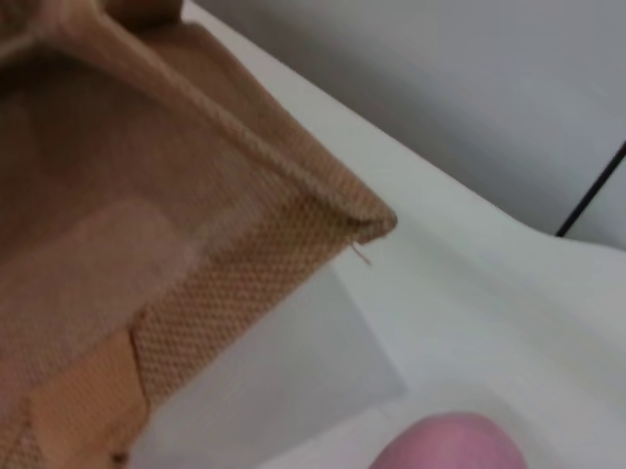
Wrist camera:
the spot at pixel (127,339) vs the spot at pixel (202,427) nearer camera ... the spot at pixel (127,339)
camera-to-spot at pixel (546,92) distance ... 27.8 cm
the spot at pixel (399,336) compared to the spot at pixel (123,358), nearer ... the spot at pixel (123,358)
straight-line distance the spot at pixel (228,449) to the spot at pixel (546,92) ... 21.1 cm
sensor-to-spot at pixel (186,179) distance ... 21.9 cm
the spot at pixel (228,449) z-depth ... 23.4 cm
